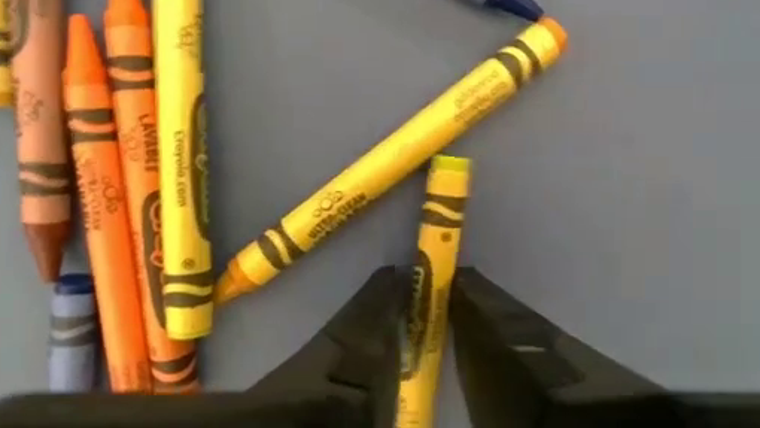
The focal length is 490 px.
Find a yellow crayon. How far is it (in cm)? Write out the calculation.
Position in the image: (483, 90)
Endpoints: (217, 295), (562, 29)
Span in pixels = √((562 − 217)² + (295 − 29)²) = 436 px
Physical span ≈ 8.3 cm
Distance from the camera = focal length × physical span ÷ span in pixels = 490 × 8.3 ÷ 436 = 9.3 cm
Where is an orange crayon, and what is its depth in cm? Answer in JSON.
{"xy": [93, 128], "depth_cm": 8.4}
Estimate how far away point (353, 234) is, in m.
0.095
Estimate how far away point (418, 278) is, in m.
0.097
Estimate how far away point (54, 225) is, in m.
0.087
